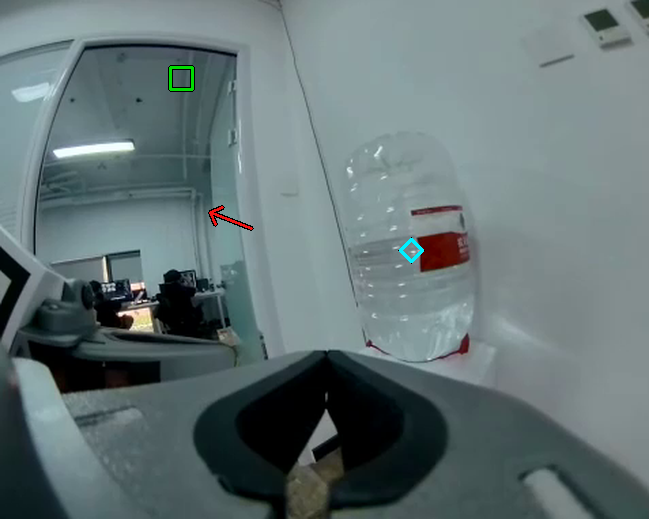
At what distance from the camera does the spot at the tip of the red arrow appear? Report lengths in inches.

147.7 inches

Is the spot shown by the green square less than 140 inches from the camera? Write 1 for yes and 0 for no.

1

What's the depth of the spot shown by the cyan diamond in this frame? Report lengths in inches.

12.6 inches

